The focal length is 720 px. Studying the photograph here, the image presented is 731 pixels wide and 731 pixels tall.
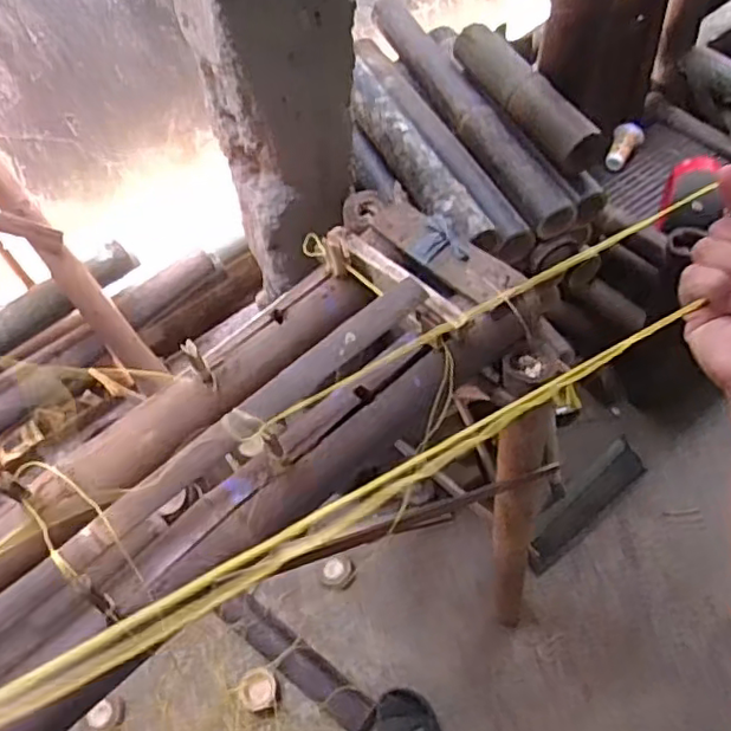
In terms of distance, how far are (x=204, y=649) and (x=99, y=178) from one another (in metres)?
1.053

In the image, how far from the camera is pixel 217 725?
142.9 cm

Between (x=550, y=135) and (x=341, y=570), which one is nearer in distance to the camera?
(x=550, y=135)

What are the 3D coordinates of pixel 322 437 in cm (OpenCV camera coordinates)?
(-4.0, 6.6, 65.8)

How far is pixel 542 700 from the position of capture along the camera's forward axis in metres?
1.410

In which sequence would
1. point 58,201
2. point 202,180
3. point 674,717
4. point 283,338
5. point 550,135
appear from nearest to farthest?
1. point 283,338
2. point 550,135
3. point 674,717
4. point 58,201
5. point 202,180

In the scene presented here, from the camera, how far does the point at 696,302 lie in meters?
0.410

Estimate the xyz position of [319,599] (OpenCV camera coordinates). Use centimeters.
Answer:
(-9.5, 48.8, 149.7)

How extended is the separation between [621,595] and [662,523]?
0.667 feet

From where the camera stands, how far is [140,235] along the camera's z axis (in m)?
1.743

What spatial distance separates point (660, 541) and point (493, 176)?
0.929 m

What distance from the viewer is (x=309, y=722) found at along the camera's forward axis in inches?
54.76

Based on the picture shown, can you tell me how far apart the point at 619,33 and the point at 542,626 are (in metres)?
1.357

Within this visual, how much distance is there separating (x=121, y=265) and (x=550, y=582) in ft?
3.497

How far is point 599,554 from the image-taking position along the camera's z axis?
1.535 metres

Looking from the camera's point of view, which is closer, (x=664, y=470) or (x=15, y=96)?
(x=15, y=96)

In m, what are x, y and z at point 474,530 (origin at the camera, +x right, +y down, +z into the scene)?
(0.238, 0.359, 1.560)

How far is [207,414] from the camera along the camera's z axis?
2.281 feet

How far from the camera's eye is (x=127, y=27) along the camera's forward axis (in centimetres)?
141.1

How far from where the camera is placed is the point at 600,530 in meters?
1.563

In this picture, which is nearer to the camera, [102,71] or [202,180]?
[102,71]

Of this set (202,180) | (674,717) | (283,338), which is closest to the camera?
(283,338)

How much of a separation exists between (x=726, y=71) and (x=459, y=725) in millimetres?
1688
